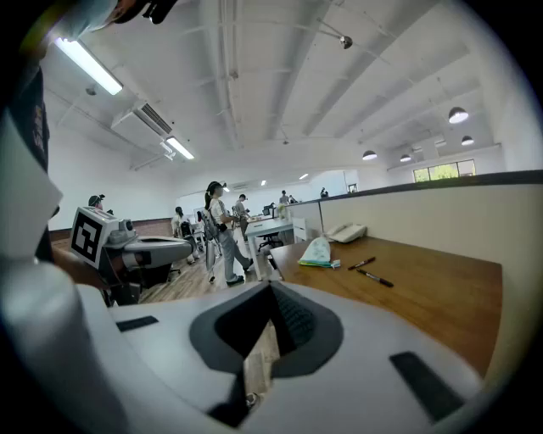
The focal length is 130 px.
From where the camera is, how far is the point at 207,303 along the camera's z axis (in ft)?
0.207

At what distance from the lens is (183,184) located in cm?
380.9

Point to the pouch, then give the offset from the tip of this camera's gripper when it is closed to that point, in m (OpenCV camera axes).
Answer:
(317, 252), offset (0.217, 0.112, 0.477)

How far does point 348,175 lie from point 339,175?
0.391 meters

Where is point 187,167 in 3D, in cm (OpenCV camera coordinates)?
(-297.6, -173.1, 374.9)

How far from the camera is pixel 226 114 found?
7.630ft

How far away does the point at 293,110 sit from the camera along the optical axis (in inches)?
108.90

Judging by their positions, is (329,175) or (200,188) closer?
(200,188)

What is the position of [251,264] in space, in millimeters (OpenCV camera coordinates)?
(-446, 936, 2476)

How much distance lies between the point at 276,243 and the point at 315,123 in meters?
3.813

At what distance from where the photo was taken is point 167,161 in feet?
10.468

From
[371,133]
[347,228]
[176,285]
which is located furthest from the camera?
[371,133]

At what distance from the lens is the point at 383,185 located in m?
4.503

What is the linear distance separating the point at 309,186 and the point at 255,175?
2.241 meters

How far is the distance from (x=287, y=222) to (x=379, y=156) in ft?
18.689

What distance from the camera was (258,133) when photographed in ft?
11.401

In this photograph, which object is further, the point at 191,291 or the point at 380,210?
the point at 191,291

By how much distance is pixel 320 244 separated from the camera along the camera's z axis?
0.619 m
